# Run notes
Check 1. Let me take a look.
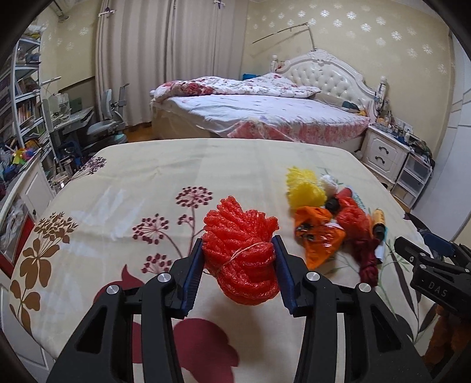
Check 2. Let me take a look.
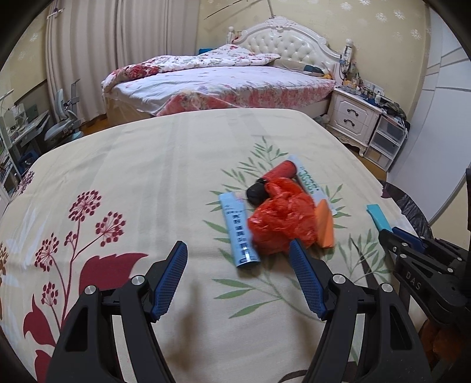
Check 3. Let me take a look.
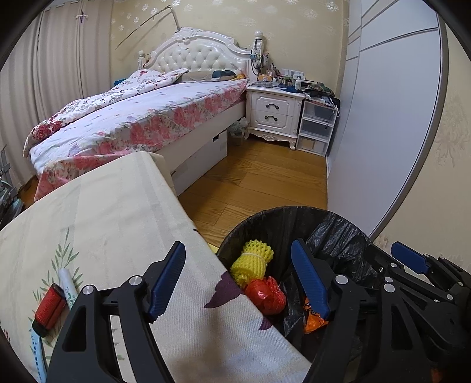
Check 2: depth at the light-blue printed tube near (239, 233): 15.2 cm
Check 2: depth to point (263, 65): 157.5 cm
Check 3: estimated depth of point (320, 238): 28.5 cm
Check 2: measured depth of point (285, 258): 14.9 cm
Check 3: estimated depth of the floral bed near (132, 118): 59.7 cm
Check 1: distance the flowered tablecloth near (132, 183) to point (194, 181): 12.0 cm
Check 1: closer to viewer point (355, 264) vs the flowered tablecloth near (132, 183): point (355, 264)
